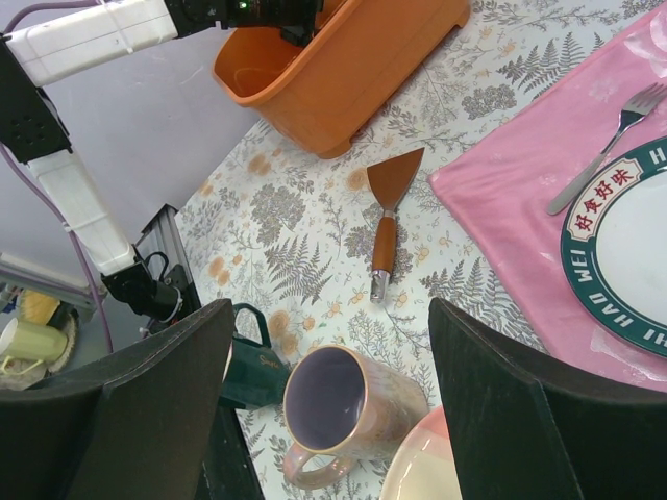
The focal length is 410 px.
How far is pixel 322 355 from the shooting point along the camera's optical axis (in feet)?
1.177

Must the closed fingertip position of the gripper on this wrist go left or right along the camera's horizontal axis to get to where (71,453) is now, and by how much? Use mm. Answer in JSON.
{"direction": "left", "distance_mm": 37}

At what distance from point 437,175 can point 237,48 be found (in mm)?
444

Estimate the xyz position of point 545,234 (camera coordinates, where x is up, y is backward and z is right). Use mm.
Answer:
(19, -393, 204)

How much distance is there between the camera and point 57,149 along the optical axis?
19.70 inches

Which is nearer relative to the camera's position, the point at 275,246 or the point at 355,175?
the point at 355,175

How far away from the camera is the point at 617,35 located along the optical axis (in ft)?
1.420

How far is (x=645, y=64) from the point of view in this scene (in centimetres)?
40.5

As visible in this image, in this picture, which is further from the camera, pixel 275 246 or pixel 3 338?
pixel 3 338

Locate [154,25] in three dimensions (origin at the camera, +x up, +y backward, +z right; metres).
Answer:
(0.281, -0.497, -0.220)

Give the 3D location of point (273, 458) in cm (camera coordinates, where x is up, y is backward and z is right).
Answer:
(-23.9, -47.6, -7.1)

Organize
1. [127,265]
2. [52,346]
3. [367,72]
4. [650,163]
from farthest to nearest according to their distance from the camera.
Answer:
[52,346] → [127,265] → [367,72] → [650,163]

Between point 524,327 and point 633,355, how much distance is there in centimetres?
8.6

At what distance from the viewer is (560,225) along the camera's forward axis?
389 millimetres

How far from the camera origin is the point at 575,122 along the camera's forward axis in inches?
16.59

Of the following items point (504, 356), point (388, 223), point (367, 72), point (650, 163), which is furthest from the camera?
point (367, 72)

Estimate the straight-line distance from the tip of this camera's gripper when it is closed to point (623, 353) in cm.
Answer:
28.1

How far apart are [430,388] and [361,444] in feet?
0.381

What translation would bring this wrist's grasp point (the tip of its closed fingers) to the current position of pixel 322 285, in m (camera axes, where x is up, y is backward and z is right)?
(-0.023, -0.400, -0.014)

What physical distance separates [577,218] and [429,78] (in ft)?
1.096

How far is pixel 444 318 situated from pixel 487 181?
369mm

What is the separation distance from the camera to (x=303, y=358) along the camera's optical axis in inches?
14.21

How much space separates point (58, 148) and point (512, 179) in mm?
538

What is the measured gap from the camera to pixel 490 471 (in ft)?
0.299

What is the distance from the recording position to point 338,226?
1.905 ft

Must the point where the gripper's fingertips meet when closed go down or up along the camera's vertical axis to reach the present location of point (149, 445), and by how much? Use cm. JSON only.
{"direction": "down", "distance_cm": 2.0}

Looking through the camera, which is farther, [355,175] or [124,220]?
[124,220]
